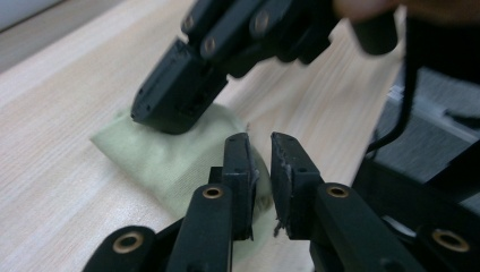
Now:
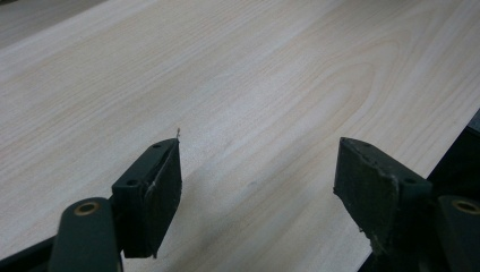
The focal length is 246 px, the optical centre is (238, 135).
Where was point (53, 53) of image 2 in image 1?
out of view
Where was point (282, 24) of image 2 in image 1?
[91, 169]
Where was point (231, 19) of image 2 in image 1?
[18, 178]
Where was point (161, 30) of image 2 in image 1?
out of view
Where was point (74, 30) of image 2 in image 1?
out of view
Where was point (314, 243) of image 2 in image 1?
out of view
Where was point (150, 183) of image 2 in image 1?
on the gripper
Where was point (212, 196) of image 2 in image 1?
out of view
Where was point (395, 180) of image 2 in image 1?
on the gripper
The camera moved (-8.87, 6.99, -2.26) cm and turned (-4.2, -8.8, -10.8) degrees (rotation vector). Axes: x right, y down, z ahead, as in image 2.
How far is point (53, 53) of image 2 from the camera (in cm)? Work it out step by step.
Same point in image 1: out of view, so can't triangulate
Depth ≈ 14.2 cm
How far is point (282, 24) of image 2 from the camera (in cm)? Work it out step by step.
Same point in image 1: (91, 169)
Lens distortion: small
Without the rotation = (91, 169) rotated by (4.2, 8.8, 10.8) degrees = (137, 126)
Parallax in x = 137 - 282 = -145 px
Pixels from centre = 137 - 238 = -101 px
Depth = (focal length * move right - pixels from centre * move ahead) / parallax = (246 * (-8.87) - (-101) * (-2.26)) / (-145) = (-2182.02 - 228.26) / (-145) = -2410.28 / (-145) = 16.6 cm
